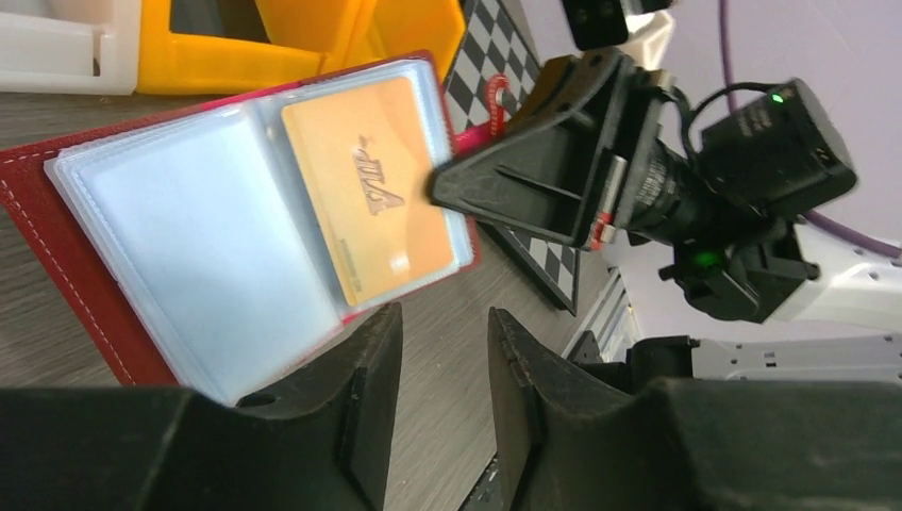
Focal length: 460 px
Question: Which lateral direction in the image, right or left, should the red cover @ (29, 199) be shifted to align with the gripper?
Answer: right

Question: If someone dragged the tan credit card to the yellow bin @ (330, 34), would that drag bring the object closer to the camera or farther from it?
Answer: farther

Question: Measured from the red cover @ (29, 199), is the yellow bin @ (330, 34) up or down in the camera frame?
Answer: up

